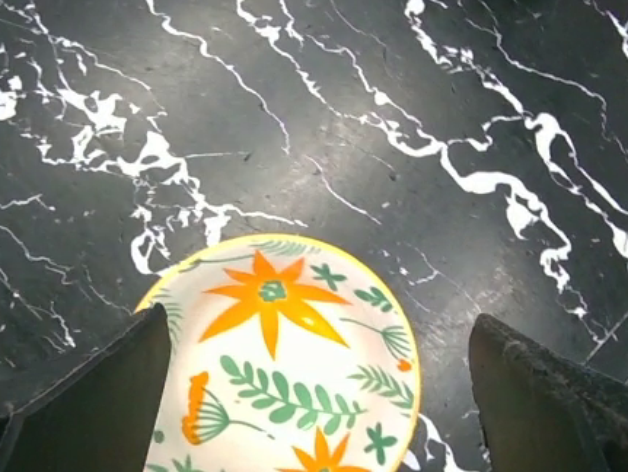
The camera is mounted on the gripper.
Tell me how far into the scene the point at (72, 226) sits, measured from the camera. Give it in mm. 296 mm
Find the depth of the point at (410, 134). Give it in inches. 12.1 in
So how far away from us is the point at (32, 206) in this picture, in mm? 296 mm
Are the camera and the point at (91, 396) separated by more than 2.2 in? yes
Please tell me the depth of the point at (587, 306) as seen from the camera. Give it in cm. 30.0 cm
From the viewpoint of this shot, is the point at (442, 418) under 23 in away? yes
